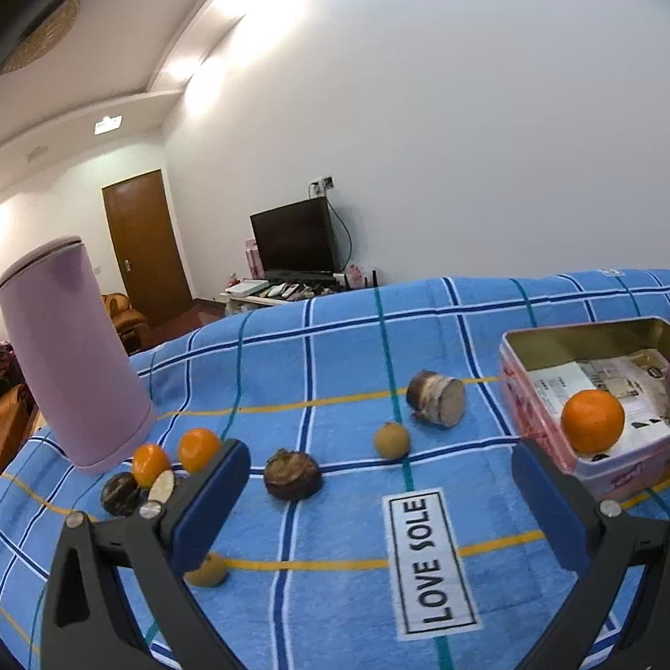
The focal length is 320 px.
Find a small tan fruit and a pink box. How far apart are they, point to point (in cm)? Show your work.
Small tan fruit: pixel (392, 440), depth ~ 20.8 cm
Pink box: pixel (619, 478), depth ~ 12.7 cm
Difference across the image ~ 12.4 cm
Depth difference = 20.8 - 12.7 = 8.1 cm
Total distance = sqrt(difference across the image**2 + depth difference**2) = sqrt(12.4**2 + 8.1**2) = 14.8 cm
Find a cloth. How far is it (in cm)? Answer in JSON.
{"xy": [301, 375], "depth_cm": 30.2}
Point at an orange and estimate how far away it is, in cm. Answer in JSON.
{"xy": [593, 415], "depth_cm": 16.5}
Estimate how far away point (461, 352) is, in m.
0.298
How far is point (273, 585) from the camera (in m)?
0.132
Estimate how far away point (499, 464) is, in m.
0.189
